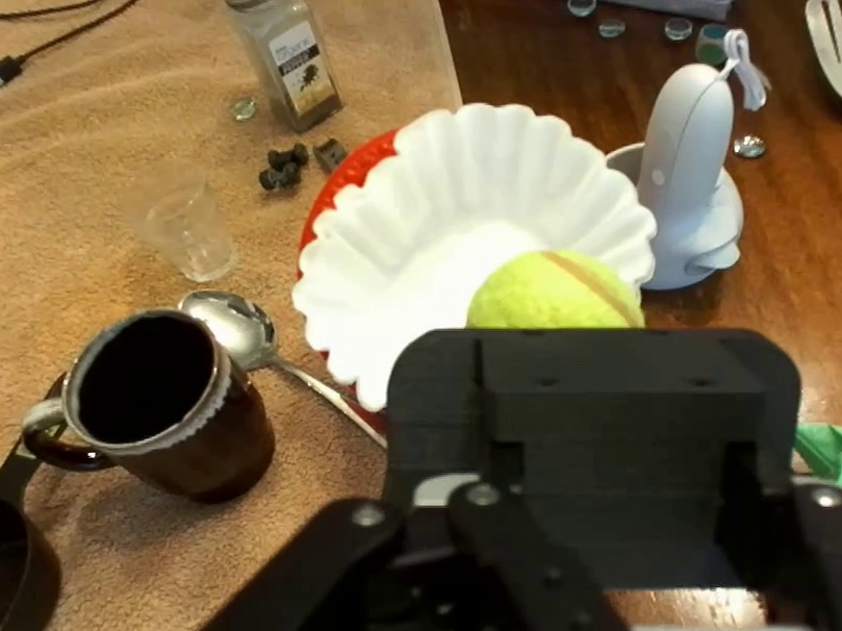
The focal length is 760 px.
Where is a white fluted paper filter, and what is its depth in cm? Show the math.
Location: (494, 188)
Endpoints: (296, 307), (613, 171)
Size in pixels = √((613 − 296)² + (307 − 171)²) = 345 px
True size ≈ 15.1 cm
Distance = focal length × true size ÷ size in pixels = 760 × 15.1 ÷ 345 = 33.3 cm
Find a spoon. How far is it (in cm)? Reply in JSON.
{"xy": [239, 324], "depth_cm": 43.7}
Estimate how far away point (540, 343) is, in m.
0.16
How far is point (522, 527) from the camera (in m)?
0.11
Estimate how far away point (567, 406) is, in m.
0.14
